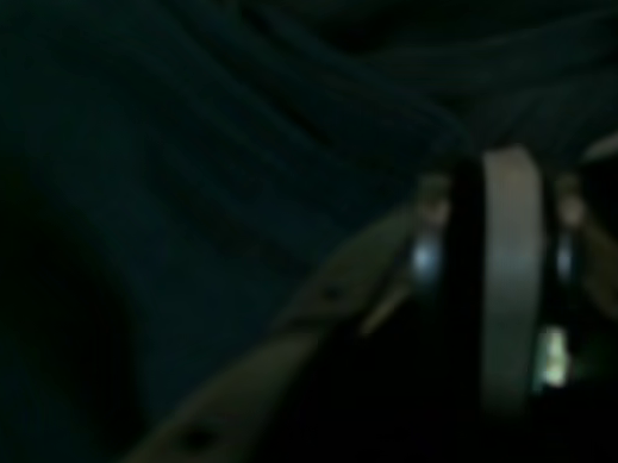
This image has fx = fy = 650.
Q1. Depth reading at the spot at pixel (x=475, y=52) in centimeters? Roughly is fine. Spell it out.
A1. Twenty centimetres.

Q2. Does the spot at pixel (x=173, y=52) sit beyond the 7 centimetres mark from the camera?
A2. Yes.

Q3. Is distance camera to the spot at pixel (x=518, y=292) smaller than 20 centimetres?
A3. Yes.

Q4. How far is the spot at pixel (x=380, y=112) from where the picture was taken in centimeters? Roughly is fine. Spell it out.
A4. Seventeen centimetres.

